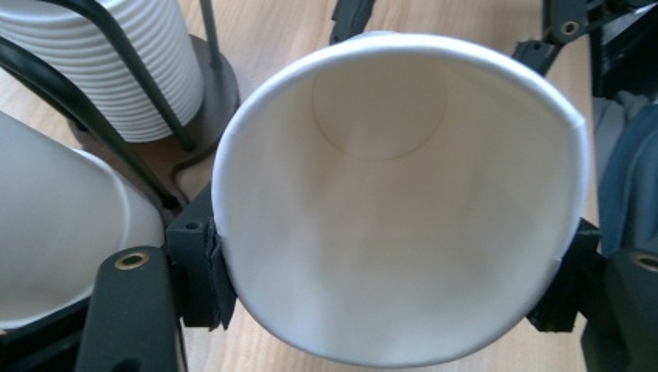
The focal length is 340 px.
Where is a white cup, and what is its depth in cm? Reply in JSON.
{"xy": [376, 230], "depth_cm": 10.2}
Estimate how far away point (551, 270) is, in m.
0.06
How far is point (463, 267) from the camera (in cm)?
8.2
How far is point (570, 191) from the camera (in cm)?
5.8
